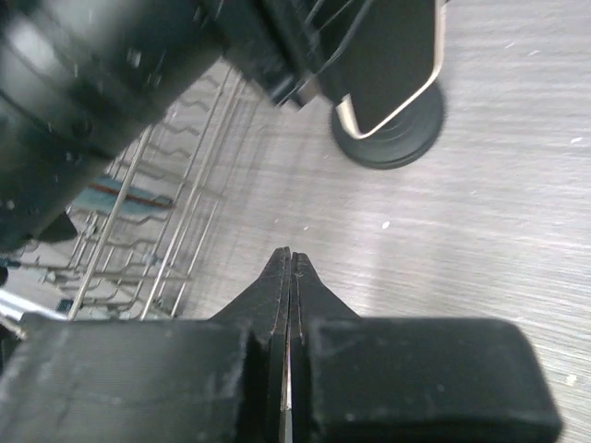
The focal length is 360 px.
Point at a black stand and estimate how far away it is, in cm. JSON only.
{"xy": [407, 137], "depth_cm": 33.7}
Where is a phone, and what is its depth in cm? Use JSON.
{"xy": [397, 41], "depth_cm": 18.5}
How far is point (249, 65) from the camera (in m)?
0.117
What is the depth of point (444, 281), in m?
0.316
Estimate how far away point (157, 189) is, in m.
0.442
